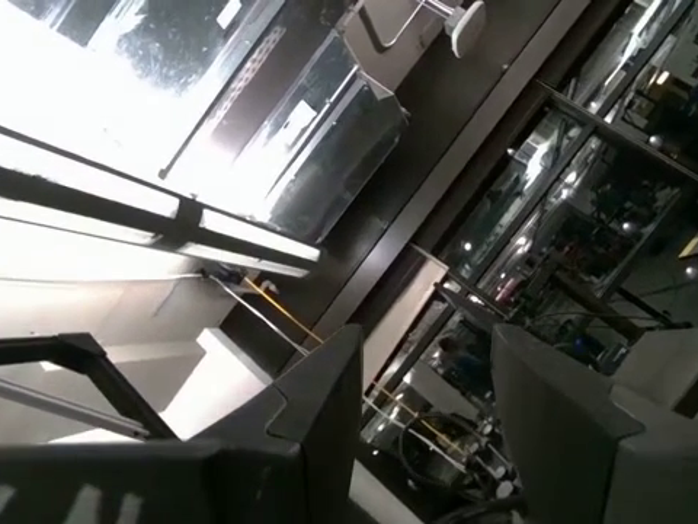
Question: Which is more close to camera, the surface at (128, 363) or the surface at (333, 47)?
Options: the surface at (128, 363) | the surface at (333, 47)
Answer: the surface at (333, 47)

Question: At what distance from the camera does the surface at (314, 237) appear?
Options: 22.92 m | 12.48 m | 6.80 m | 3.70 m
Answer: 3.70 m

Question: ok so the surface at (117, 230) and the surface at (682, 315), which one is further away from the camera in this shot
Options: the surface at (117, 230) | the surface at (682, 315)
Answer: the surface at (682, 315)

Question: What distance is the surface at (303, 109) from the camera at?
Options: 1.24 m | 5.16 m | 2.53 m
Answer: 2.53 m

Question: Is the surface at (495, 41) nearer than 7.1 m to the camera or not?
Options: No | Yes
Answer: Yes

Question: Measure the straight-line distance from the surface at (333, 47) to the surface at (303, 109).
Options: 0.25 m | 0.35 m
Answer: 0.35 m

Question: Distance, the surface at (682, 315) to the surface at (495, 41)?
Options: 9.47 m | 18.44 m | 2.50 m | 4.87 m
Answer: 2.50 m

